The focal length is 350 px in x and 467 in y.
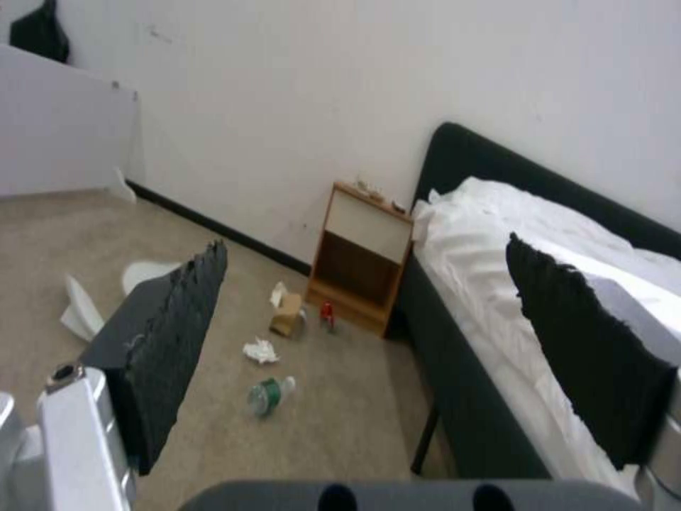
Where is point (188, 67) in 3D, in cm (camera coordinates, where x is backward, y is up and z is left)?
(-178.5, 73.4, 80.0)

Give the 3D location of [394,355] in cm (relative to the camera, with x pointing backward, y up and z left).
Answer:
(-151.9, -32.5, -22.6)

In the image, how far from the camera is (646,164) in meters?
1.74

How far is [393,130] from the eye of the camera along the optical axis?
178.5cm

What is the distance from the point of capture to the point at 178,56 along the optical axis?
70.03 inches

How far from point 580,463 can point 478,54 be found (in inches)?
63.16

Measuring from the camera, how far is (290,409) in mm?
963

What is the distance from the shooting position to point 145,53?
1.78 meters

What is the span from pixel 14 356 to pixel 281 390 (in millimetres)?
600

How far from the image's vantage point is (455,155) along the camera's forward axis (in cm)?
175.3

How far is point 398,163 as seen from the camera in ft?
5.95

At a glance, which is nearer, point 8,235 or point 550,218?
point 8,235

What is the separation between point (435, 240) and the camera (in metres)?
1.11

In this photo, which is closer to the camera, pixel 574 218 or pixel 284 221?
pixel 574 218

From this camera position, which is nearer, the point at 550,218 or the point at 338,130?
the point at 550,218

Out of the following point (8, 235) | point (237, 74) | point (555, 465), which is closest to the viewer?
point (555, 465)

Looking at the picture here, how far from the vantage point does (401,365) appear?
1.46 m

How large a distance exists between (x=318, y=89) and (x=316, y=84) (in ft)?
0.06

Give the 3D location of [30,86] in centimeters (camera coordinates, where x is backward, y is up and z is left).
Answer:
(-123.1, 45.5, 111.6)

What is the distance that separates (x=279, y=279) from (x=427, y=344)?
832 mm

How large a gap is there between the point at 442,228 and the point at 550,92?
1059 millimetres

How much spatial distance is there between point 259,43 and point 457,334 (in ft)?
4.84

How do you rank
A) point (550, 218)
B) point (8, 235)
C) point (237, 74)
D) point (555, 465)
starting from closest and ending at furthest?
point (555, 465)
point (8, 235)
point (550, 218)
point (237, 74)
